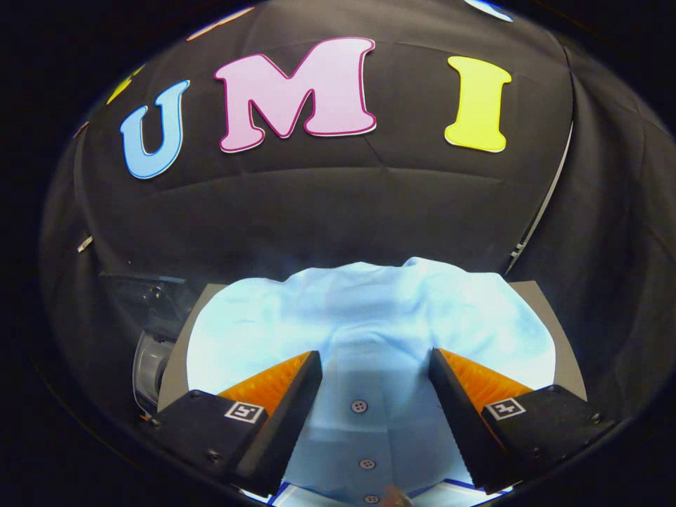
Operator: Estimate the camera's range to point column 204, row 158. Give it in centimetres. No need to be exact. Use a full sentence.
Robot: From the lens, point column 204, row 158 is about 44 centimetres away.
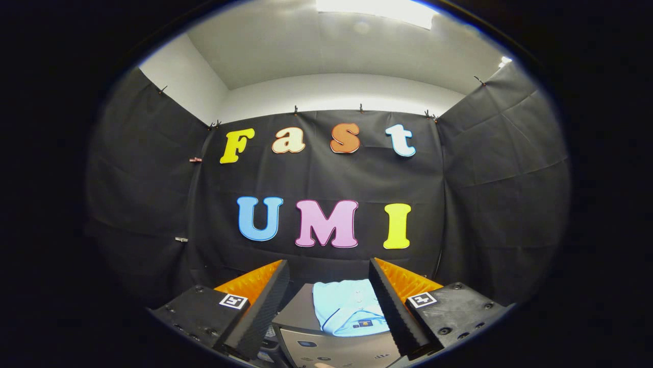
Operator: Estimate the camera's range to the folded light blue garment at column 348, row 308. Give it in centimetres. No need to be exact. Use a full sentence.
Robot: From the lens, the folded light blue garment at column 348, row 308 is about 32 centimetres away.
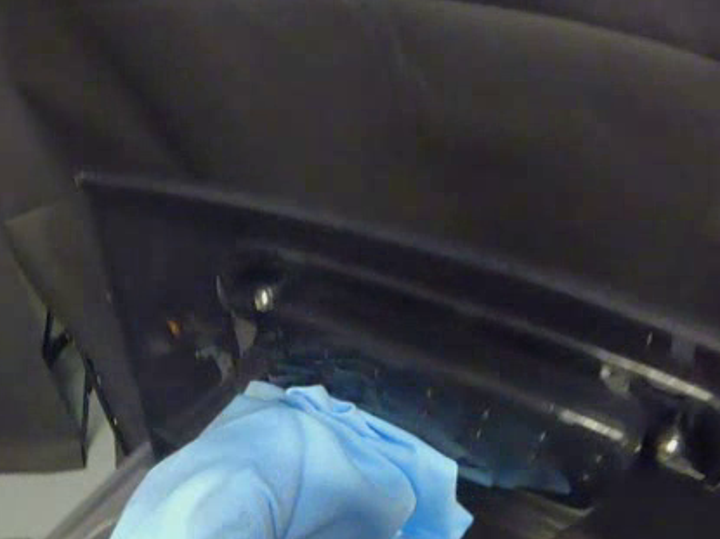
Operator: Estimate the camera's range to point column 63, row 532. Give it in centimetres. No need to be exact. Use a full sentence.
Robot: From the lens, point column 63, row 532 is about 26 centimetres away.
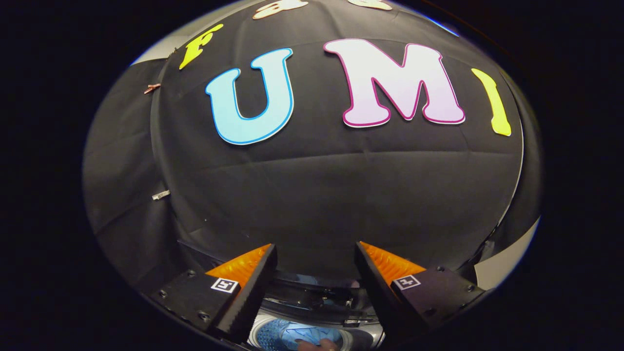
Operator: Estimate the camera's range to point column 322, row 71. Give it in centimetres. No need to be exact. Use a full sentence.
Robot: From the lens, point column 322, row 71 is about 29 centimetres away.
